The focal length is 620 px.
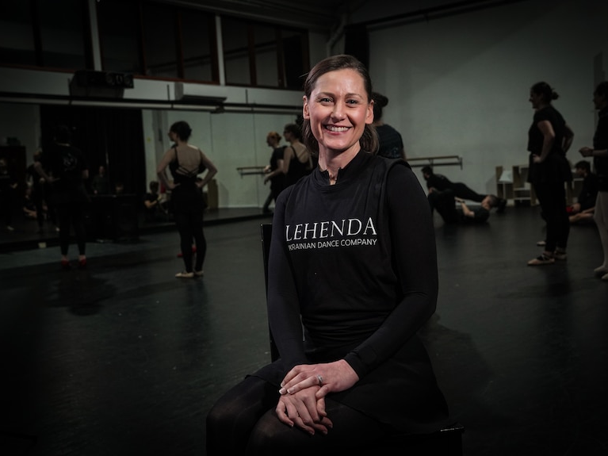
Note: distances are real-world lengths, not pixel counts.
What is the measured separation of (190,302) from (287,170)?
2239 millimetres

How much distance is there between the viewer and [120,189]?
11588 mm

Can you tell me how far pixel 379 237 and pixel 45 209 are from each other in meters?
11.9

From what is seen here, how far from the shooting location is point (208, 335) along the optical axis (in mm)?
3695

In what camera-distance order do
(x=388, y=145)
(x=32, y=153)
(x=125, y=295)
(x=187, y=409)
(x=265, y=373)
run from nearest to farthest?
(x=265, y=373) → (x=187, y=409) → (x=388, y=145) → (x=125, y=295) → (x=32, y=153)

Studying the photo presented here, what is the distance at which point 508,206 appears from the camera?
39.4ft

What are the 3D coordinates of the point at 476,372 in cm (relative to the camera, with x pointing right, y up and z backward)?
(78, -65, -277)

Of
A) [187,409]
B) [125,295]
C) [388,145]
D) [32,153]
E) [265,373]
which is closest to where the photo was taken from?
[265,373]

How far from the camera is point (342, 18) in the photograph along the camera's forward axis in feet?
46.4

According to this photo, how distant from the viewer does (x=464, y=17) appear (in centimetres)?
1279

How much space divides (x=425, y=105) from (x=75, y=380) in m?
11.7

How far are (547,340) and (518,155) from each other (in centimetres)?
990

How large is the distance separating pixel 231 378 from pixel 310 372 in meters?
1.71

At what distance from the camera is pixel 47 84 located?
31.3 feet

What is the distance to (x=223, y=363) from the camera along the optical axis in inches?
123

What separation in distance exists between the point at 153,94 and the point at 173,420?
9.24 meters

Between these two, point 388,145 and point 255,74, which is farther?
point 255,74

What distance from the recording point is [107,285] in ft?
18.4

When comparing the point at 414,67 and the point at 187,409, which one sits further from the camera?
the point at 414,67

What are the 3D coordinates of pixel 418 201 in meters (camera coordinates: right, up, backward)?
(0.26, 0.06, -1.39)

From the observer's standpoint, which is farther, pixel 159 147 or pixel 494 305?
pixel 159 147

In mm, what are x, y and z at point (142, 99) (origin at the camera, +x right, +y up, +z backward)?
(-2774, 2204, -10616)

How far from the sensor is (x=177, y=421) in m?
2.43
